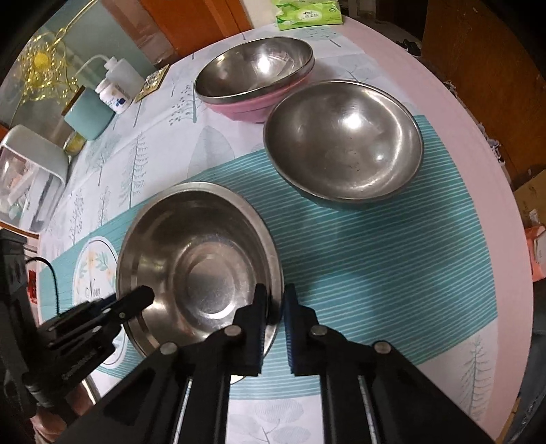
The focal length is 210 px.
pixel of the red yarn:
no red yarn in this image
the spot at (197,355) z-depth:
67 mm
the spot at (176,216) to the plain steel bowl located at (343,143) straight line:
148 mm
